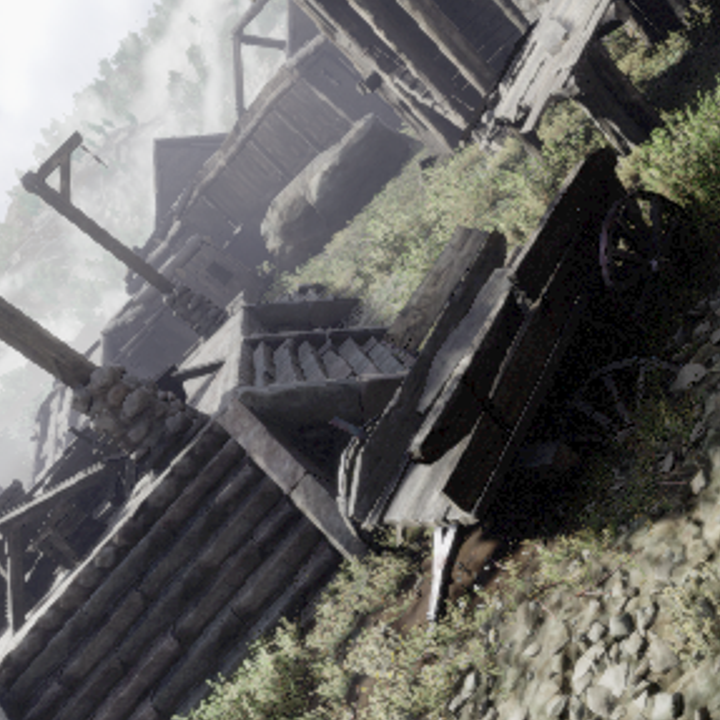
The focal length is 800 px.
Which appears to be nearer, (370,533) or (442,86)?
(370,533)

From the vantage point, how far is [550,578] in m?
4.60

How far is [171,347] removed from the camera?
3104cm

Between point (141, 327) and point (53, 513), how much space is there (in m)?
19.5

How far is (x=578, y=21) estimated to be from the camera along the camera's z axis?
8683 millimetres

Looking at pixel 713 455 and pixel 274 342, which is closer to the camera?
pixel 713 455

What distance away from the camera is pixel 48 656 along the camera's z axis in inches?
337

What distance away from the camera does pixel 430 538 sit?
248 inches

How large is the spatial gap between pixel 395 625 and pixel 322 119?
32789mm

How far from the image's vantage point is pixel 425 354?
679cm

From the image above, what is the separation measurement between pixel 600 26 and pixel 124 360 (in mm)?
22584

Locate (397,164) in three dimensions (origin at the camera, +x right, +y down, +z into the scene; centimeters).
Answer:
(148, -673, 2815)

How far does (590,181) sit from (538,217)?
3.78m

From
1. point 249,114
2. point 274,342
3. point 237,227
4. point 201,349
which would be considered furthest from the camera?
point 237,227

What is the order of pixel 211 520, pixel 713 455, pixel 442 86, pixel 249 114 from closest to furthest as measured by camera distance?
pixel 713 455, pixel 211 520, pixel 442 86, pixel 249 114

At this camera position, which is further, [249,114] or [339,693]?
[249,114]

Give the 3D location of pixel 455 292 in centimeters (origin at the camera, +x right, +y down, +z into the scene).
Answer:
(90, -61, 729)

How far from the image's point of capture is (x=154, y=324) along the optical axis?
3053cm

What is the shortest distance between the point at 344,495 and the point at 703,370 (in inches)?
118

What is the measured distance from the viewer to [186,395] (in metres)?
13.4

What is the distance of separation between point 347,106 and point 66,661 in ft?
99.4

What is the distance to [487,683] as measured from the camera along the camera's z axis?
15.1 ft

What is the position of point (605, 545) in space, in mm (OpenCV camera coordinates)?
(1423, 1074, 4421)
